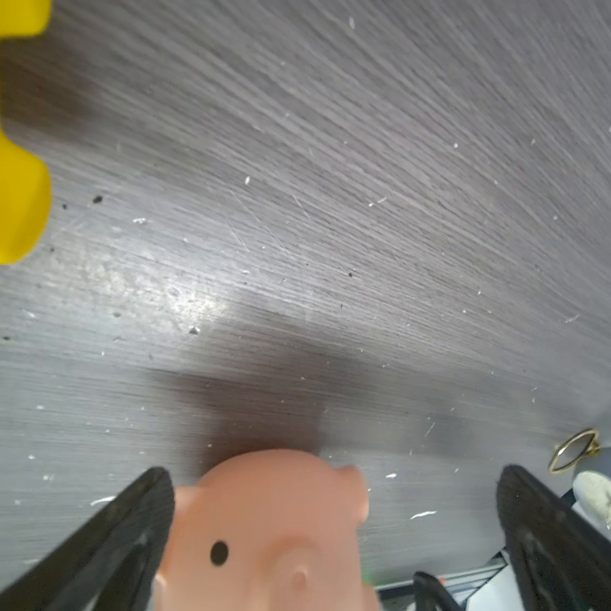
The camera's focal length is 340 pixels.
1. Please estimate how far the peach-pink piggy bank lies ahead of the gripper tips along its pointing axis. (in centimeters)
2.5 cm
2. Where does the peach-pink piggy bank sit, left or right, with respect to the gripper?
left
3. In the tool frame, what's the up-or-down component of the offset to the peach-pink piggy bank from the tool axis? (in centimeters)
down by 7.4 cm
